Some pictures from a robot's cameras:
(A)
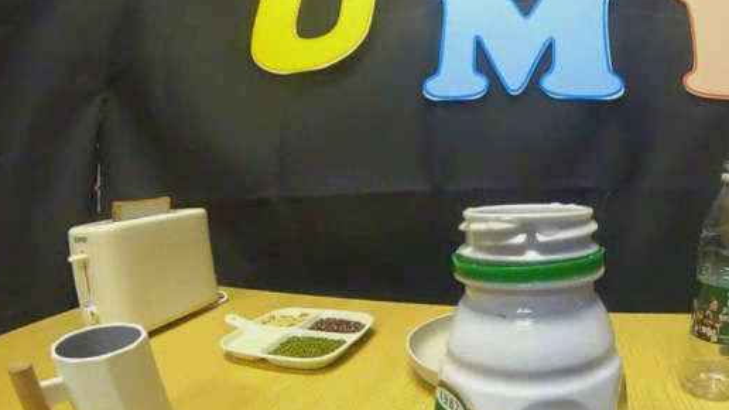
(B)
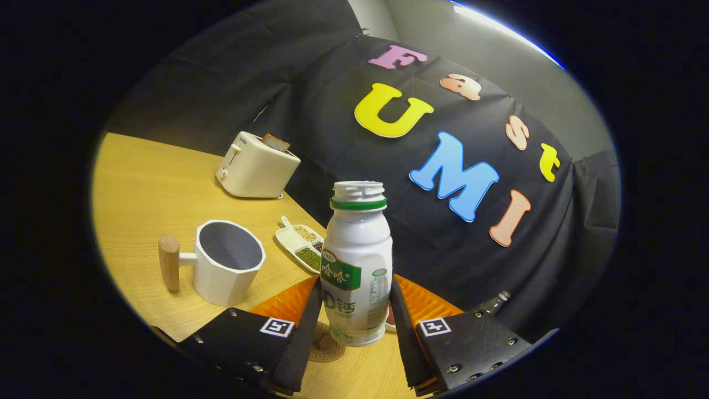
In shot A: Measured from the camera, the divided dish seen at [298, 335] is 0.50 metres away.
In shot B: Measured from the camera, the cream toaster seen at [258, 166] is 0.45 metres away.
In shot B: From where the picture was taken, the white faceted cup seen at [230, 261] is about 0.18 metres away.
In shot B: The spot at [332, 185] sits 0.79 metres from the camera.
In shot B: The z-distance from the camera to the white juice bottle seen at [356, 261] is 0.10 metres.
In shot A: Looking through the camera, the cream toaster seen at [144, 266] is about 0.64 metres away.
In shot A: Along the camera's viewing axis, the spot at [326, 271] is 0.89 metres out.
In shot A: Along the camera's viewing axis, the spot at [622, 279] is 0.67 metres out.
